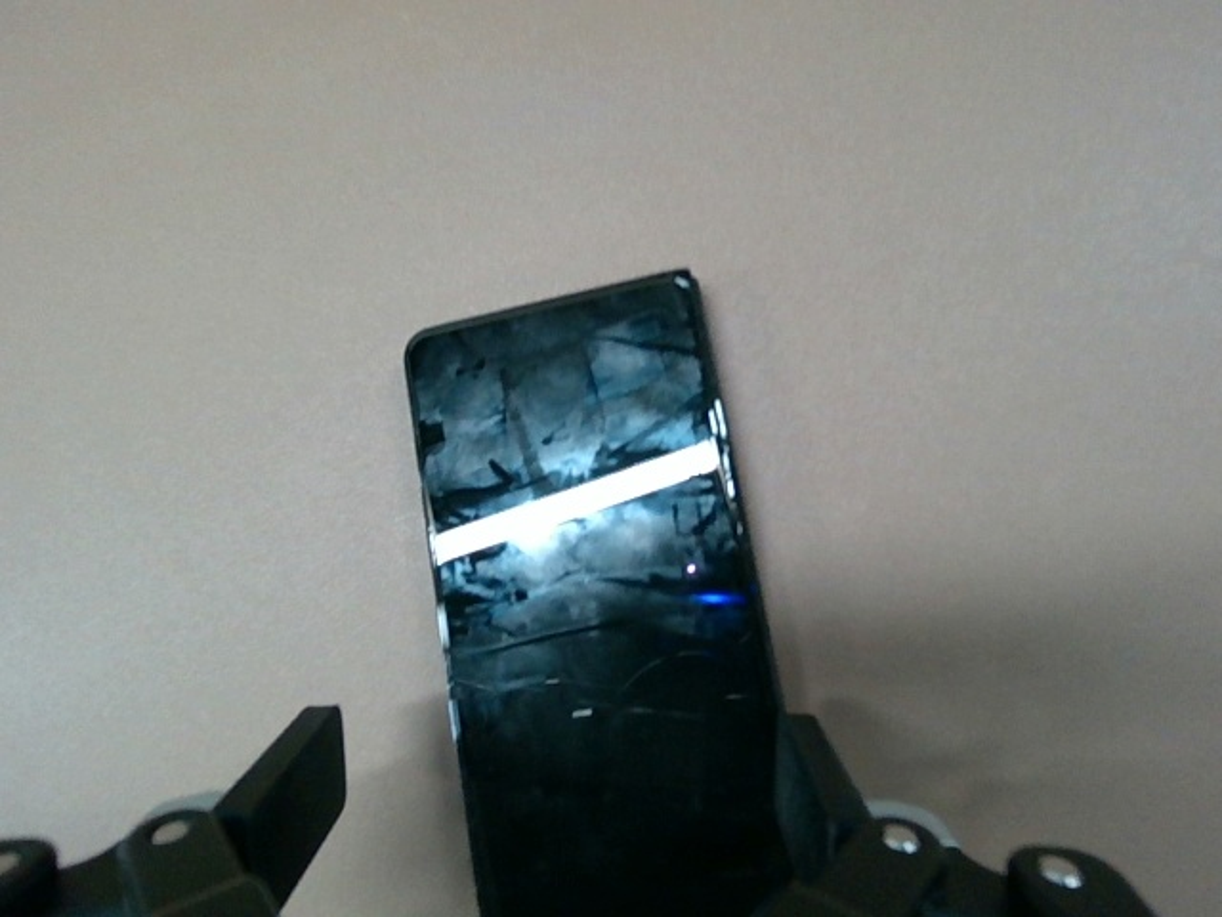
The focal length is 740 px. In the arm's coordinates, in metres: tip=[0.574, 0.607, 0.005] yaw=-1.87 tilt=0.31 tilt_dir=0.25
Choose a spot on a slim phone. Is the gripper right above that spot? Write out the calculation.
Slim phone: pixel (617, 698)
Where the gripper would land: (567, 730)
Offset right in the image: about 0.012 m
Offset up in the image: about 0.007 m
Image right, in the arm's axes = (cos(yaw), sin(yaw)) = (cos(-1.87), sin(-1.87)) = (-0.295, -0.956)
Image up, in the arm's axes = (-sin(yaw), cos(yaw)) = (0.956, -0.295)
Move = offset right * image right + offset up * image up = 0.012 * (-0.295, -0.956) + 0.007 * (0.956, -0.295) = (0.003, -0.014) m
Target = tip + move = (0.574, 0.607) + (0.003, -0.014) = (0.577, 0.593) m
Distance to move = sqrt(0.003^2 + (-0.014)^2) = 0.014 m
Lined up (within 0.02 m)? 0.014 < 0.02, so yes
